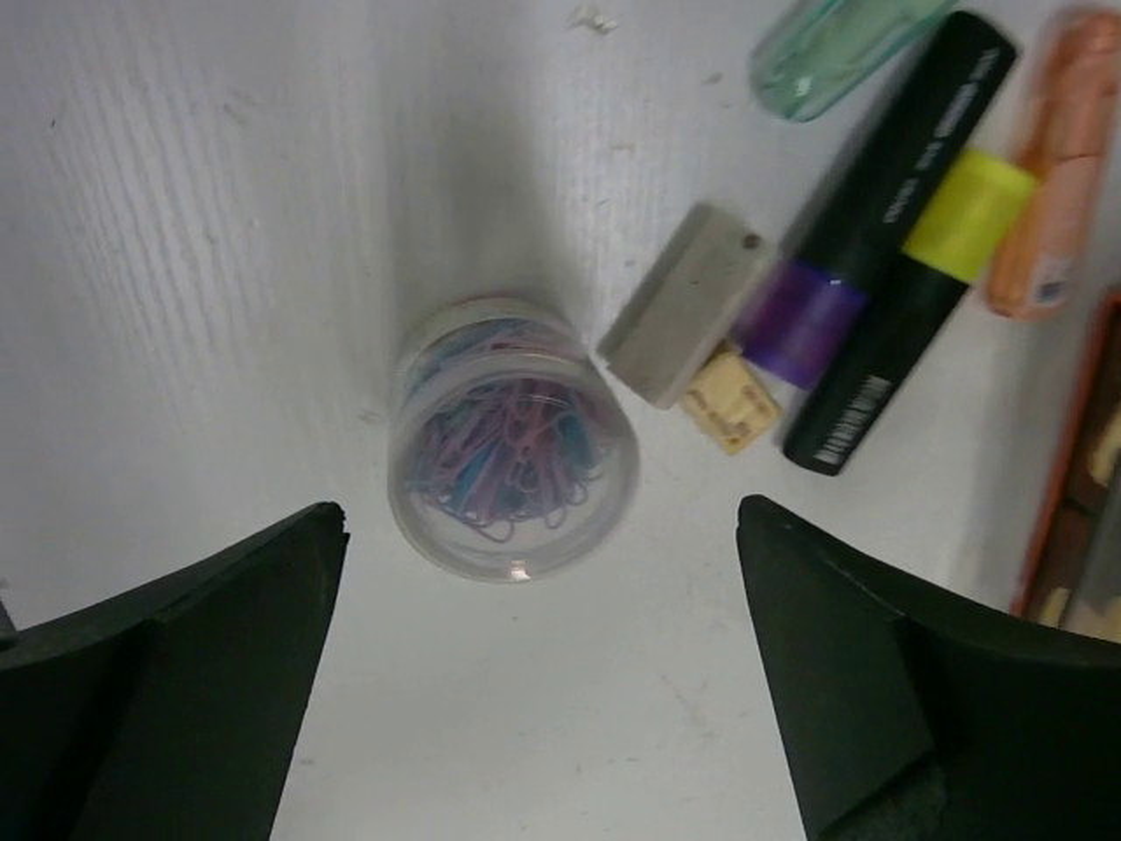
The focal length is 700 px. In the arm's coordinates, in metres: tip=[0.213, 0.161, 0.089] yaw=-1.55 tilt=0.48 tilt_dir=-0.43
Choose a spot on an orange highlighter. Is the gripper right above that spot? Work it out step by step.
Orange highlighter: at (1064, 153)
Spot straight below the gripper: (526, 476)
Gap right in the image ≈ 0.162 m
Gap up in the image ≈ 0.066 m
Image right, in the arm's axes = (cos(yaw), sin(yaw)) = (cos(-1.55), sin(-1.55)) = (0.021, -1.000)
Image up, in the arm's axes = (-sin(yaw), cos(yaw)) = (1.000, 0.021)
Move = gap right × image right + gap up × image up = 0.162 × (0.021, -1.000) + 0.066 × (1.000, 0.021) = (0.069, -0.161) m
Goal = tip + move = (0.213, 0.161) + (0.069, -0.161) = (0.282, 0.000) m
Distance to move = √(0.069² + (-0.161)²) = 0.175 m
Lined up (within 0.02 m)? 0.175 ≥ 0.02, so no
